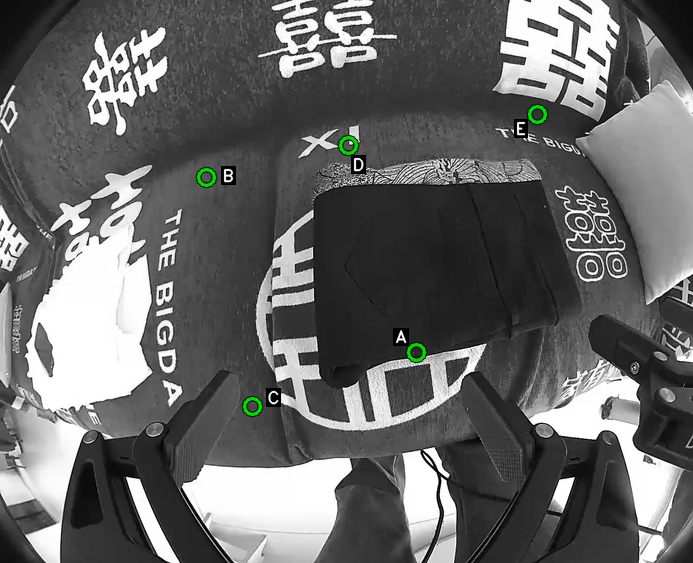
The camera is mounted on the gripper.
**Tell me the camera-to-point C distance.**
26.4 cm

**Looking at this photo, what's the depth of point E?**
28.8 cm

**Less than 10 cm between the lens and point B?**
no

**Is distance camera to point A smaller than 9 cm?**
no

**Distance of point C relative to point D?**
34.8 cm

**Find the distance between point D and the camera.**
32.7 cm

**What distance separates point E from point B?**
54.8 cm

